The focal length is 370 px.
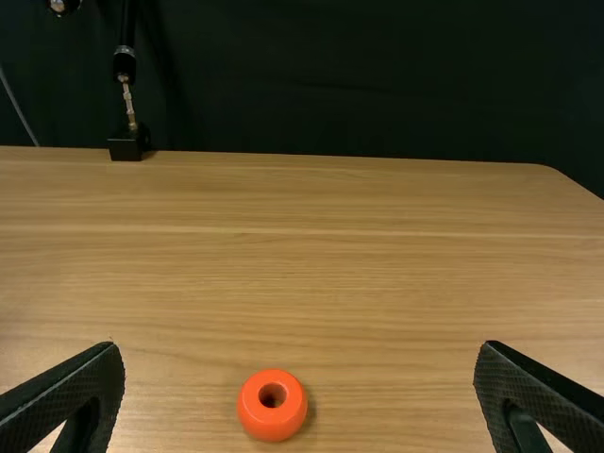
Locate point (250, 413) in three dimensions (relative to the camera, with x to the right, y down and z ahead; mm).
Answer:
(-27, 109, 214)

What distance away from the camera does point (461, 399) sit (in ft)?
0.819

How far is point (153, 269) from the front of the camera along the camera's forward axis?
1.152ft

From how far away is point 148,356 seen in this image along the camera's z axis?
268mm

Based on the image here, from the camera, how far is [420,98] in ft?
2.109

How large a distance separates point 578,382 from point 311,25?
57.7 cm

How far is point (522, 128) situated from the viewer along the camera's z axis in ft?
2.183

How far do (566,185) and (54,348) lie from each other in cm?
68.3

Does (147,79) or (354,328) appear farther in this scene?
(147,79)

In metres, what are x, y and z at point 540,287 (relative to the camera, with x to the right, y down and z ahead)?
(0.239, 0.058, 0.354)

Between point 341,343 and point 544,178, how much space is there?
1.616 ft

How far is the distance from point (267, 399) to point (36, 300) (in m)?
0.223

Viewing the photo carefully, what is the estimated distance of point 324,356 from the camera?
0.276m

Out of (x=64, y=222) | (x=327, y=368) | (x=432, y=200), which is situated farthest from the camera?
(x=432, y=200)

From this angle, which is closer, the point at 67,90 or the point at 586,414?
the point at 586,414

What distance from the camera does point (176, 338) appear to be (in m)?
0.284

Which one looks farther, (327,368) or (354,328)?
(354,328)

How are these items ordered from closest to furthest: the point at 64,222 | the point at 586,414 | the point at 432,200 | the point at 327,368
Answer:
the point at 586,414
the point at 327,368
the point at 64,222
the point at 432,200

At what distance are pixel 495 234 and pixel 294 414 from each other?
1.107ft

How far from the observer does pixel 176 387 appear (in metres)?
0.248

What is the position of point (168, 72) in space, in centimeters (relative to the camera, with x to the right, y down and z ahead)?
(-22.0, -27.0, 63.0)

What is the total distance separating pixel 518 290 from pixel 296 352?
22.7 centimetres

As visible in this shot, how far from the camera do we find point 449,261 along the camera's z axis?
0.382 metres
